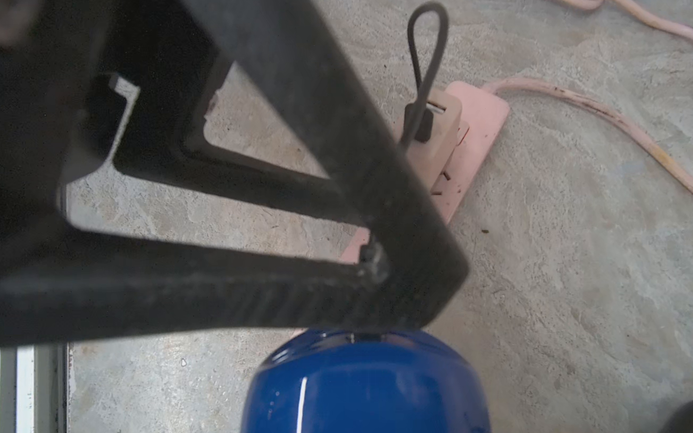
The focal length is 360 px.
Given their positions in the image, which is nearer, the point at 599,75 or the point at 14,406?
the point at 14,406

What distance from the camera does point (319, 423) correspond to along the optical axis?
0.215ft

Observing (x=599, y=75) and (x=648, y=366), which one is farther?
(x=599, y=75)

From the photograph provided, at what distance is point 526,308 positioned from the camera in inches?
9.08

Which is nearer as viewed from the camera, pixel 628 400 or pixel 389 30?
pixel 628 400

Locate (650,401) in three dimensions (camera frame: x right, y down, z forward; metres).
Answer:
(0.199, 0.112, 0.215)

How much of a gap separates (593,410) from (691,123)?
23.5 cm

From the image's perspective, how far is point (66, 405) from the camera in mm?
202

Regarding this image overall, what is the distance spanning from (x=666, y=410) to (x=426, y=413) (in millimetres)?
258

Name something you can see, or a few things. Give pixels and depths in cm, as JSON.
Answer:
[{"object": "blue shaver", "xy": [366, 396], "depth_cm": 6.6}]

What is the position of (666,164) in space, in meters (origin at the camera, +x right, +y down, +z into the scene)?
(0.248, -0.037, 0.268)

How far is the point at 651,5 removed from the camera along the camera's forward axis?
1.061 feet

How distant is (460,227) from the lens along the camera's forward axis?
246 millimetres

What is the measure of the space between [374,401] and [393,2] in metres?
0.310

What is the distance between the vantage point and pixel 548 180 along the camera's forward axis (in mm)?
262

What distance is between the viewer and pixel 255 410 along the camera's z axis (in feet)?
0.238

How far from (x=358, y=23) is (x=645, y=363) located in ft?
1.017

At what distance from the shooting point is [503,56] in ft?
0.968
